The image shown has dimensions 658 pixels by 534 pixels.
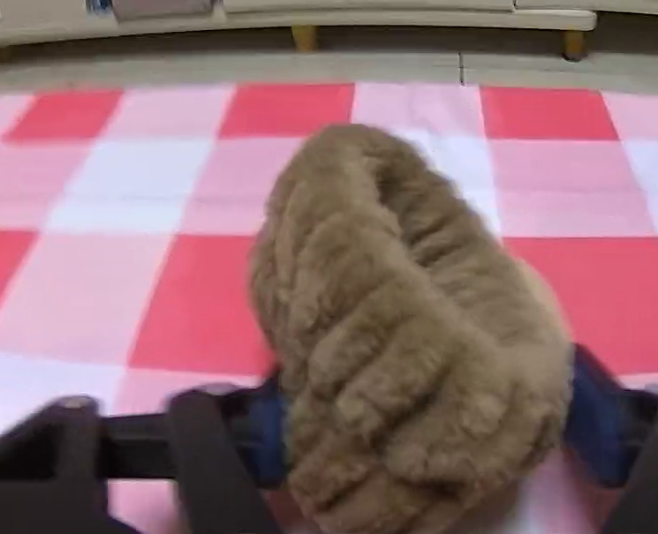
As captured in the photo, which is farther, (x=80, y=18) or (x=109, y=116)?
(x=80, y=18)

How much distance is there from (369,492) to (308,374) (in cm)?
2.2

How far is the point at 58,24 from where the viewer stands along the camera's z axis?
115.5 cm

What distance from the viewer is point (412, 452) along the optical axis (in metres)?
0.098

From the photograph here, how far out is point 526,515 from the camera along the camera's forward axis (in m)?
0.127

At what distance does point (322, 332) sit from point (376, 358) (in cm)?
1.1

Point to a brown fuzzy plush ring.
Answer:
[412, 338]

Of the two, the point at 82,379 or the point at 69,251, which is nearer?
the point at 82,379

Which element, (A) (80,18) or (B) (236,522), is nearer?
(B) (236,522)

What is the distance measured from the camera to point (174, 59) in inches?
46.14

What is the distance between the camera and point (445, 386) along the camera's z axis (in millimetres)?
98

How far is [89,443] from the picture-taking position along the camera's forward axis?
0.278ft

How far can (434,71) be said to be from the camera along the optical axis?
1.066 meters

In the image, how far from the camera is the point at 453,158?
219mm

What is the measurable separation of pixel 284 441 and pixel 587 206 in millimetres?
134

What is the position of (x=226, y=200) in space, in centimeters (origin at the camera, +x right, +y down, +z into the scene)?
(-3.4, -2.1, 21.3)

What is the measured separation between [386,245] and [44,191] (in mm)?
165

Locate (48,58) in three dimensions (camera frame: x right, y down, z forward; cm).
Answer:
(-60.0, -41.2, 124.1)
